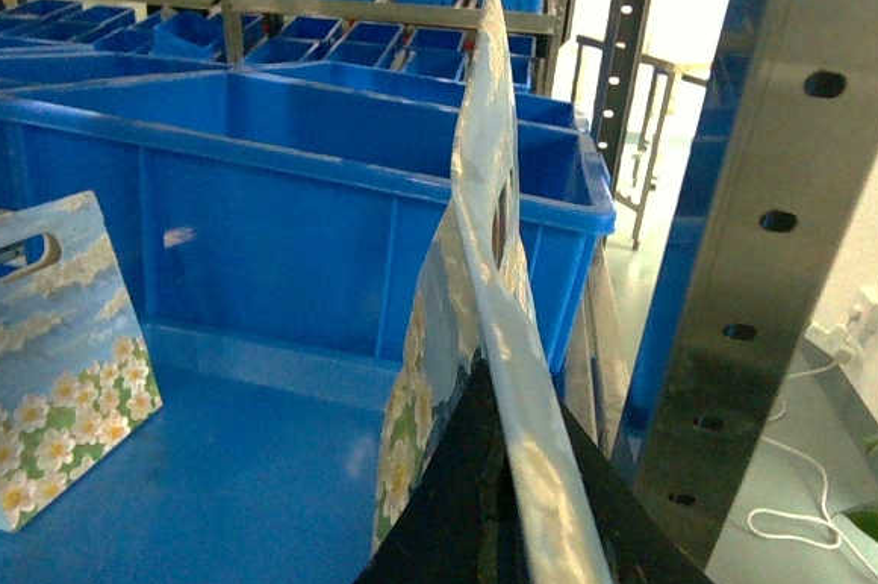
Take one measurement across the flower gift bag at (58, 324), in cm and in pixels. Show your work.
Physical span ~ 16.3 cm
Edge pixels: (58, 201), (58, 495)
Apparent span = 495 - 201 = 294 px
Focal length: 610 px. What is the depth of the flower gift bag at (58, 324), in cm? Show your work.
Distance from the camera = focal length * physical span / apparent span = 610 * 16.3 / 294 = 33.8 cm
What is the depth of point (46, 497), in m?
0.326
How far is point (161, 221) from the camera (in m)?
0.448
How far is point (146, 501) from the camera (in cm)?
34.1
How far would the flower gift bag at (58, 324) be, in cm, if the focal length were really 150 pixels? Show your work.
Distance from the camera = focal length * physical span / apparent span = 150 * 16.3 / 294 = 8.3 cm
